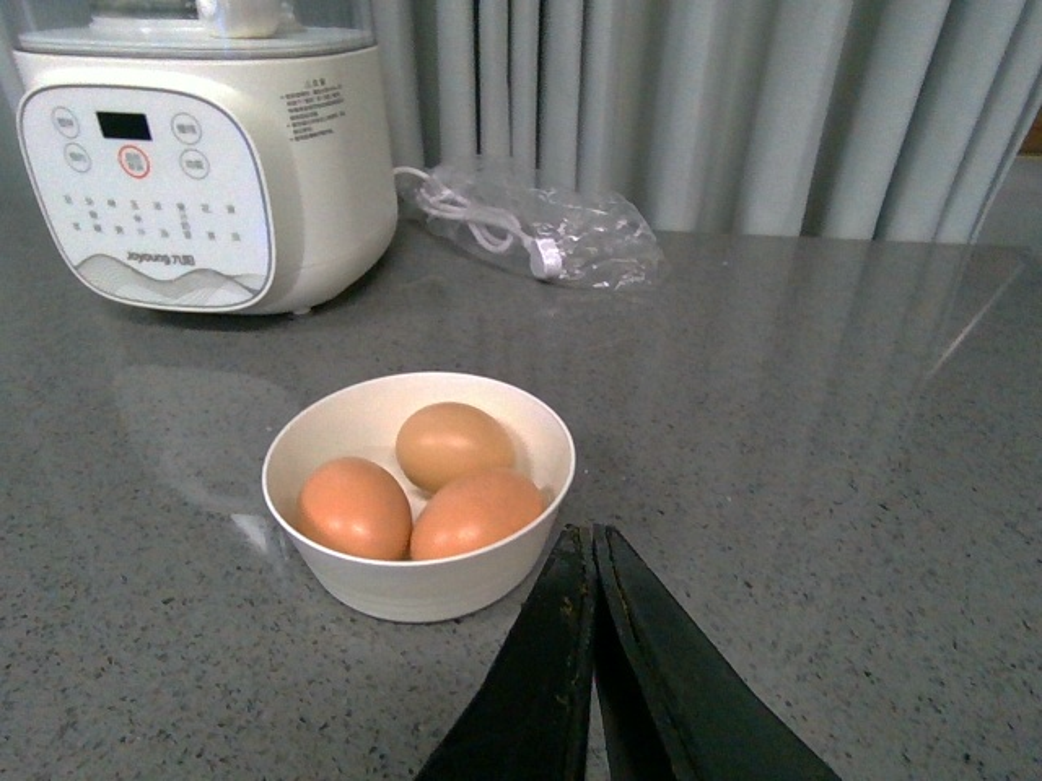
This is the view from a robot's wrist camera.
Q: Looking at the picture, what's the actual width of the bowl @ x=355, y=422?
A: Around 12 centimeters.
Q: Which is nearer to us in this shot, the brown egg @ x=352, y=505 or the bowl @ x=355, y=422?
A: The brown egg.
Q: Please determine how far apart the bowl @ x=355, y=422 and the brown egg @ x=352, y=505 are.
A: Around 6 centimeters.
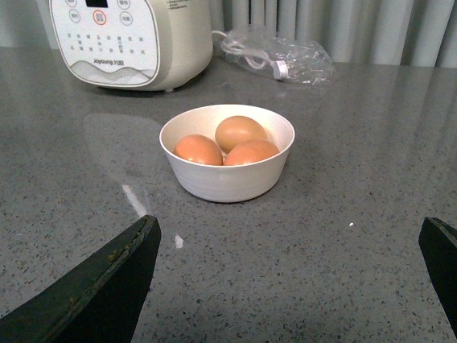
Q: Looking at the picture, what's the actual width of the white bowl @ x=217, y=183?
A: Around 10 centimeters.
Q: Please determine how far apart the brown egg @ x=195, y=147 and the white bowl @ x=217, y=183 are.
A: Around 4 centimeters.
